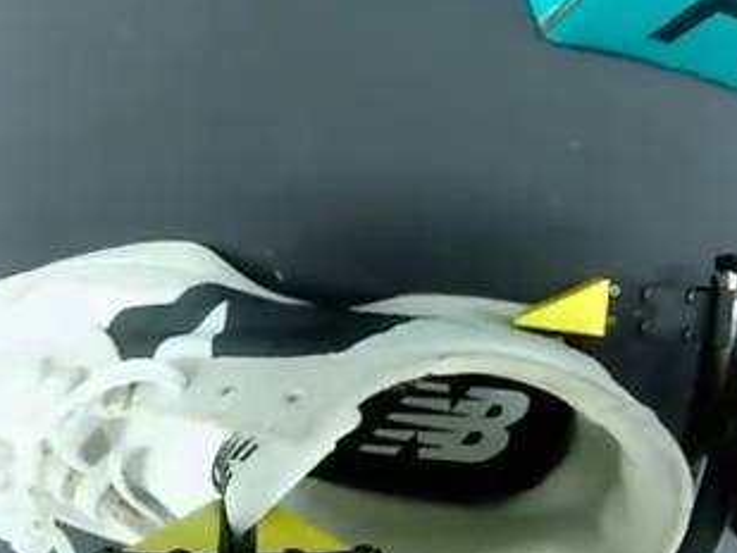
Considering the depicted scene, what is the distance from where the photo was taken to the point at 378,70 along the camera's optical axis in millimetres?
208

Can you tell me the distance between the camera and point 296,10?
8.01 inches

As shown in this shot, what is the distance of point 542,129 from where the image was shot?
8.52 inches

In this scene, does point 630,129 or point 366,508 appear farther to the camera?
point 630,129

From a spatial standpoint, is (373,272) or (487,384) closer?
(487,384)

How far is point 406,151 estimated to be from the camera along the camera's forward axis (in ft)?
0.69

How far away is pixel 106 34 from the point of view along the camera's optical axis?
0.19m

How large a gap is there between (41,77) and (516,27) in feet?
0.75

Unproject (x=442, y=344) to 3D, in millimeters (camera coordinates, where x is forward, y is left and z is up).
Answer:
(130, -20, -17)

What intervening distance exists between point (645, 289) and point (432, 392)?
130 mm

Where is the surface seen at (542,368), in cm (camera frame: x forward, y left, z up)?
(13.6, -5.0, -2.5)

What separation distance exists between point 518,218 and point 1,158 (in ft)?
0.79

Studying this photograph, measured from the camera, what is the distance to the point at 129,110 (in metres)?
0.20

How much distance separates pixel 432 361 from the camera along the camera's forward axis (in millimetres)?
125

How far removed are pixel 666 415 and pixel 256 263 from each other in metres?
0.22

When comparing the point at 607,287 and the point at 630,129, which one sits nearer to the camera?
the point at 607,287

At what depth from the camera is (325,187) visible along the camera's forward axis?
20.6 centimetres
